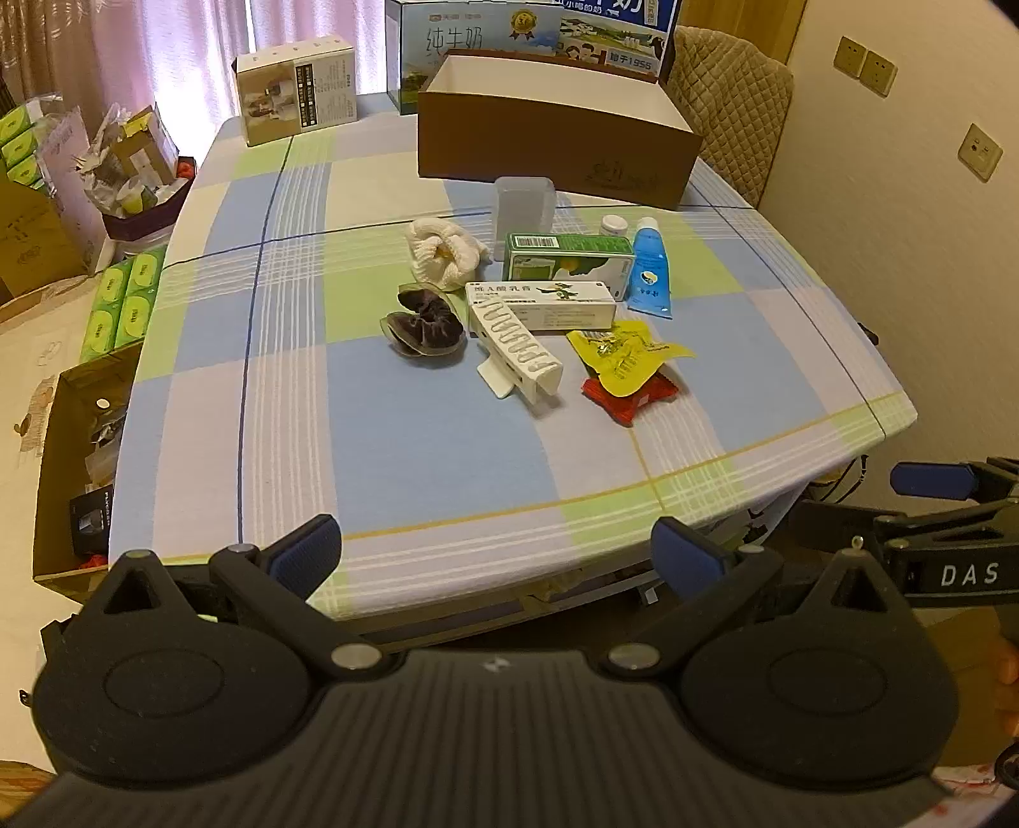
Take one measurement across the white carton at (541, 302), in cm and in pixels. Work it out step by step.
Real size ≈ 4.4 cm
Endpoints: (541, 281), (541, 330)
Size in the image = 330 − 281 = 49 px
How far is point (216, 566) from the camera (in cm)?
8.0
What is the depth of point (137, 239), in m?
0.915
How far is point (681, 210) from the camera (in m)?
0.574
